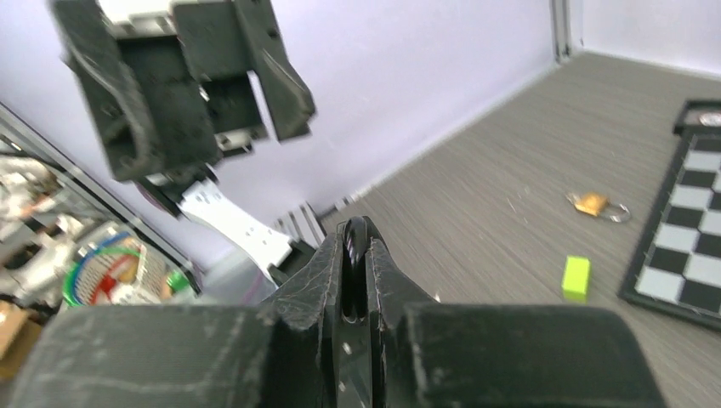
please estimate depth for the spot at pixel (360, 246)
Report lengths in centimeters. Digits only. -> 13.2
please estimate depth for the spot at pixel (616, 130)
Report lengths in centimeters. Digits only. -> 62.2
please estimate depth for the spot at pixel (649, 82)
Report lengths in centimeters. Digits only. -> 66.7
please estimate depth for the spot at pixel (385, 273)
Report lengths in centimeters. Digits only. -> 10.4
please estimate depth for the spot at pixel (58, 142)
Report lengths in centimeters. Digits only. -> 60.2
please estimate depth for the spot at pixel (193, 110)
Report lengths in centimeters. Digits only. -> 22.9
